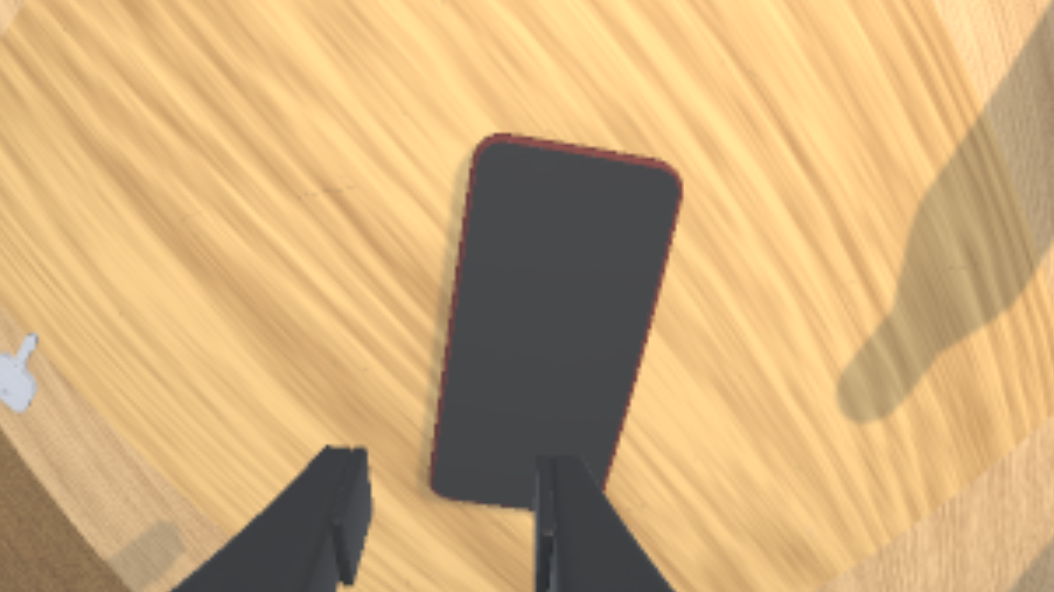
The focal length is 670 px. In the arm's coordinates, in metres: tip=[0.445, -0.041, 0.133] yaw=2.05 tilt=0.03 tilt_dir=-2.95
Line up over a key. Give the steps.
Key: at (15, 376)
Spot straight below the gripper: (479, 275)
Gap right in the image ≈ -0.216 m
Gap up in the image ≈ -0.058 m
Image right, in the arm's axes = (cos(yaw), sin(yaw)) = (cos(2.05), sin(2.05)) = (-0.461, 0.887)
Image up, in the arm's axes = (-sin(yaw), cos(yaw)) = (-0.887, -0.461)
Move = gap right × image right + gap up × image up = -0.216 × (-0.461, 0.887) + (-0.058) × (-0.887, -0.461) = (0.151, -0.165) m
New position = tip + move = (0.445, -0.041) + (0.151, -0.165) = (0.596, -0.206) m
Length of the move = √(0.151² + (-0.165)²) = 0.224 m
Lined up to begin with (within 0.02 m)? 0.224 ≥ 0.02, so no
